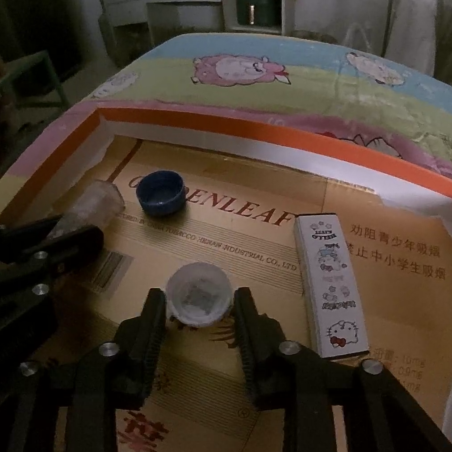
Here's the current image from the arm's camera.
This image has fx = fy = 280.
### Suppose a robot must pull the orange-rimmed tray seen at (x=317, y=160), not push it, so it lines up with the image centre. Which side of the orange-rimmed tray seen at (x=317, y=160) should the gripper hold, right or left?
left

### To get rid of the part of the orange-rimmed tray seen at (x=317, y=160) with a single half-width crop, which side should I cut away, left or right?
right

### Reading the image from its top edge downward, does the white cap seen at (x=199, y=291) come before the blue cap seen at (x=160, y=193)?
no

